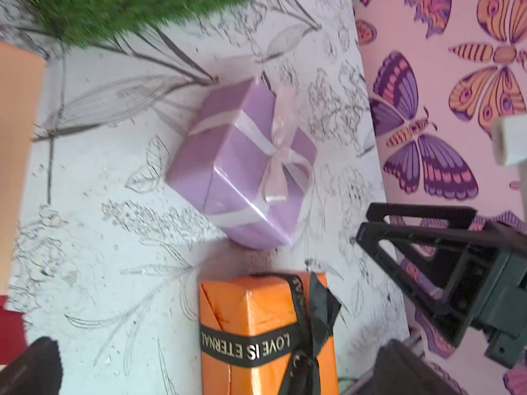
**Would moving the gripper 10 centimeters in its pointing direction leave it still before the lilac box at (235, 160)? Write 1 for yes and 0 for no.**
1

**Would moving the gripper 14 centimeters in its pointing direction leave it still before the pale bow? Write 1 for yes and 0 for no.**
1

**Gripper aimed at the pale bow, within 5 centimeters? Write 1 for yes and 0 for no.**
0

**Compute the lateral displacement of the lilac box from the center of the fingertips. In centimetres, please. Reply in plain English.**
1.4 centimeters right, approximately.

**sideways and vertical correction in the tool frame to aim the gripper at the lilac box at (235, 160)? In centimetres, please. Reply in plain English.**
It's 1.4 centimeters right and 5.9 centimeters down in the gripper's frame.

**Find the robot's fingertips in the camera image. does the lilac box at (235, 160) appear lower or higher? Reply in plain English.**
In the camera image, the lilac box at (235, 160) appears higher than the robot's fingertips.

